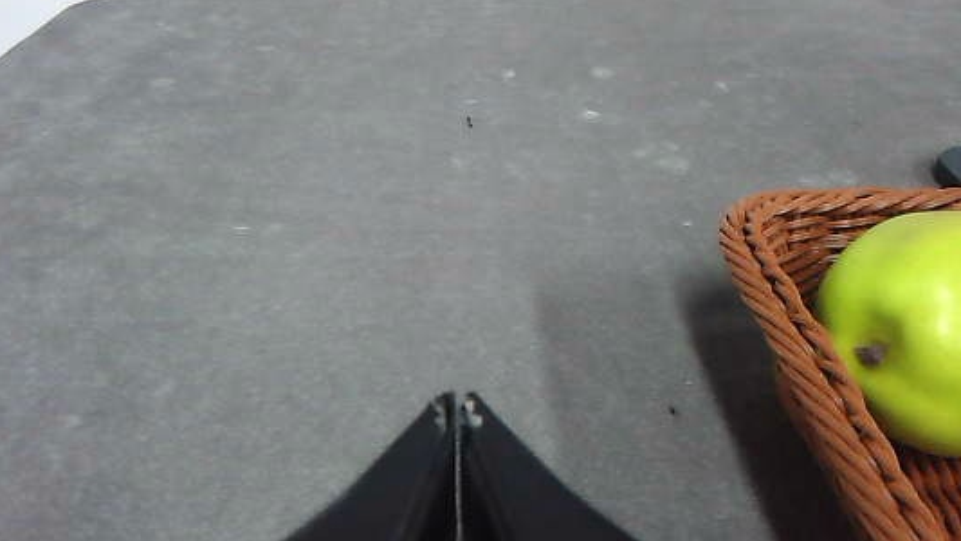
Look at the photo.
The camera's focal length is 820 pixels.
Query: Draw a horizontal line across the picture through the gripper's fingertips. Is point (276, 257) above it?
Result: Yes
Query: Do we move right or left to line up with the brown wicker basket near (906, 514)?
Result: Right
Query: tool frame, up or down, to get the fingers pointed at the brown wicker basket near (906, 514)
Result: Down
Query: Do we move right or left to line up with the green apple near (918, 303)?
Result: Right
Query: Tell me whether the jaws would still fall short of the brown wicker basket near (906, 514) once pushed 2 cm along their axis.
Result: Yes
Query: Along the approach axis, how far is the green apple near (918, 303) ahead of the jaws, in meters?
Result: 0.105 m
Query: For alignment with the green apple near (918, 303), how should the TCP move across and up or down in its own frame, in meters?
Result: Right 0.127 m, down 0.022 m
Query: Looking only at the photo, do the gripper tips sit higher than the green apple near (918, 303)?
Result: No
